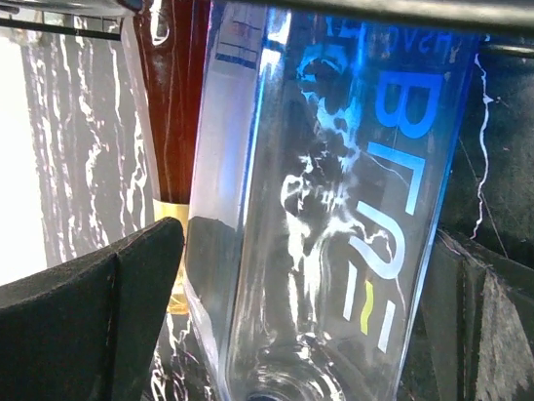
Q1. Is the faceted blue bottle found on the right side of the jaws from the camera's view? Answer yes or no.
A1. Yes.

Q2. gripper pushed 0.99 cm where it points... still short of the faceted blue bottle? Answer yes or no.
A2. Yes.

